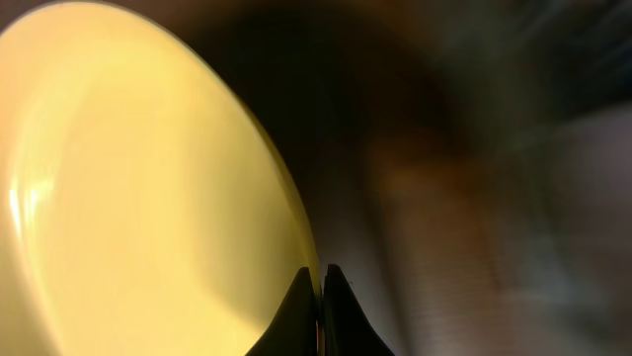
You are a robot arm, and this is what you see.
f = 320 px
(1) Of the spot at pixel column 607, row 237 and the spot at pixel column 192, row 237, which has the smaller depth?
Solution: Between the spot at pixel column 607, row 237 and the spot at pixel column 192, row 237, the one closer to the camera is the spot at pixel column 192, row 237.
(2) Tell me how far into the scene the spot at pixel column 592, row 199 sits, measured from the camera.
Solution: Along the camera's viewing axis, the spot at pixel column 592, row 199 is 17.6 cm out.
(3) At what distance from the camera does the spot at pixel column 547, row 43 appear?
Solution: Relative to the camera, the spot at pixel column 547, row 43 sits at a depth of 18.8 cm.
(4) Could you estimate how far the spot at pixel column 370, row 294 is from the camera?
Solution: The distance from the camera to the spot at pixel column 370, row 294 is 21.2 cm.
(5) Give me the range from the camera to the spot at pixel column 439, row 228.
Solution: The spot at pixel column 439, row 228 appears at a camera distance of 20.7 cm.
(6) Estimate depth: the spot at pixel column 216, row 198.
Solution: Along the camera's viewing axis, the spot at pixel column 216, row 198 is 13.6 cm out.
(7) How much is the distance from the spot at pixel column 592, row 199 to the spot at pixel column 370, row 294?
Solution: The straight-line distance between the spot at pixel column 592, row 199 and the spot at pixel column 370, row 294 is 13.9 cm.
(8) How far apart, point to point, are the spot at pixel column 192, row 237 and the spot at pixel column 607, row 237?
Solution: The segment joining the spot at pixel column 192, row 237 and the spot at pixel column 607, row 237 has a length of 21.6 cm.
